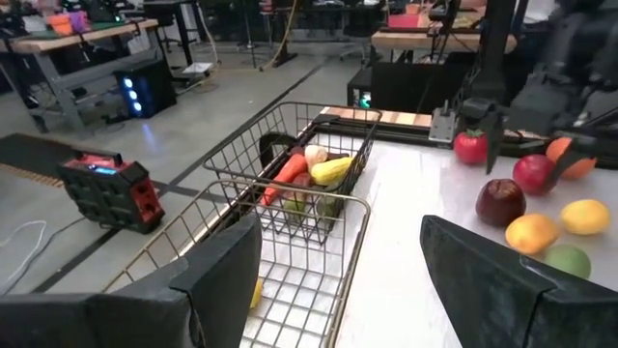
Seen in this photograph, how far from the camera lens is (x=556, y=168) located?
1.323ft

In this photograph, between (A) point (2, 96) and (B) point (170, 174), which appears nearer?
(B) point (170, 174)

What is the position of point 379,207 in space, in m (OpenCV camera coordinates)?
(0.120, 0.054, 0.556)

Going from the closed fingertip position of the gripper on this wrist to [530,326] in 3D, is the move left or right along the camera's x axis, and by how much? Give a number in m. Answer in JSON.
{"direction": "right", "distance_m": 0.032}

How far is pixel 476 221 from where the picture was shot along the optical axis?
20.01 inches

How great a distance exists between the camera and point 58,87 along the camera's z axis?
112.99 inches

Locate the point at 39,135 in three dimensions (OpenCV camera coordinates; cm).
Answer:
(-286.1, -43.0, 324.1)

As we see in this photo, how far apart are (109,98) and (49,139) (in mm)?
717

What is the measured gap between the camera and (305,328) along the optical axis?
0.372 meters

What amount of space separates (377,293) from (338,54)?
5219 mm

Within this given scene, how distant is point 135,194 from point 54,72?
208.7 centimetres

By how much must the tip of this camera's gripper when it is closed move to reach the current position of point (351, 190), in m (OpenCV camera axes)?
(0.063, 0.007, 0.483)

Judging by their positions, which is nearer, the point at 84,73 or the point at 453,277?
the point at 453,277

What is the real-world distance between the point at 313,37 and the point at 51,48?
3689 mm

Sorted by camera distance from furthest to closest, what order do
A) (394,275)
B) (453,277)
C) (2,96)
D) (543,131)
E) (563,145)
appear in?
1. (2,96)
2. (563,145)
3. (394,275)
4. (543,131)
5. (453,277)

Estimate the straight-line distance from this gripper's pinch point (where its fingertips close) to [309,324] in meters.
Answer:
0.311

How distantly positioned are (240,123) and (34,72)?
2245mm

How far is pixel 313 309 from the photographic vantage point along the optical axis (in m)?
0.392

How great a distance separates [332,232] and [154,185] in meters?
2.131

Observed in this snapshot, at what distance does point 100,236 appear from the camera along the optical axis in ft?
6.064

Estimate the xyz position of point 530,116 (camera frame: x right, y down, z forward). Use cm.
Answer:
(25.1, -6.9, 35.6)

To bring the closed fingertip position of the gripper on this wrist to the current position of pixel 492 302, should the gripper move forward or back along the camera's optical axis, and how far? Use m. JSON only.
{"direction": "back", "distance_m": 0.039}

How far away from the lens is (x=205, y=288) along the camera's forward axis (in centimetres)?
6.3

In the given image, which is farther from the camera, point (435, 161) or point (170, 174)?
point (170, 174)

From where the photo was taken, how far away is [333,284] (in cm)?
42.3

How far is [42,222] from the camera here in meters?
2.002

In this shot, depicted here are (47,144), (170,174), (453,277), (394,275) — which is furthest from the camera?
(47,144)
